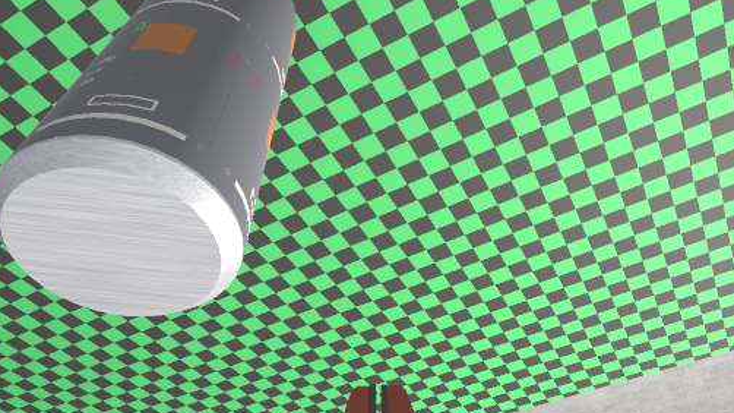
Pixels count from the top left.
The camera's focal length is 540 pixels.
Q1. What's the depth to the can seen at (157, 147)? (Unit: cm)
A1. Approximately 10.9 cm.

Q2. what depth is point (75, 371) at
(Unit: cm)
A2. Approximately 38.5 cm.

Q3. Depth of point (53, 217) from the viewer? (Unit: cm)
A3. Approximately 11.3 cm.

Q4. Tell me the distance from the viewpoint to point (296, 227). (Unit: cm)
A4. Approximately 29.8 cm.

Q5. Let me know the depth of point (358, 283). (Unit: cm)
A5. Approximately 32.8 cm.

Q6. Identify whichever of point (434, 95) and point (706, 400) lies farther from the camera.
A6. Point (706, 400).

